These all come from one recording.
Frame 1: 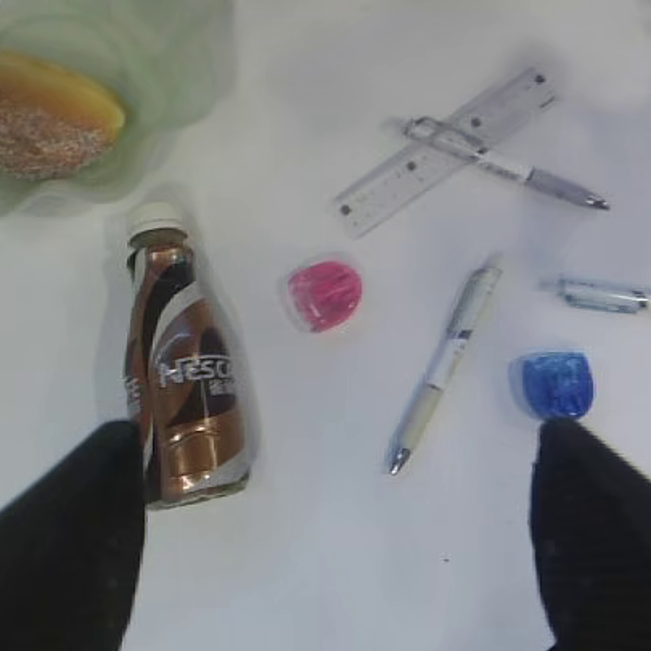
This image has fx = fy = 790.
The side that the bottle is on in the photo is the left.
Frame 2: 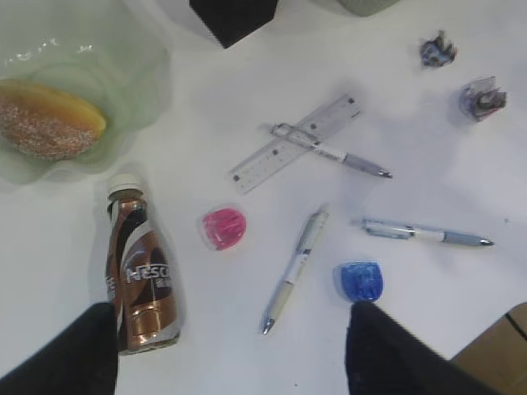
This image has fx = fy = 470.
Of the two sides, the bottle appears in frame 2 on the left.
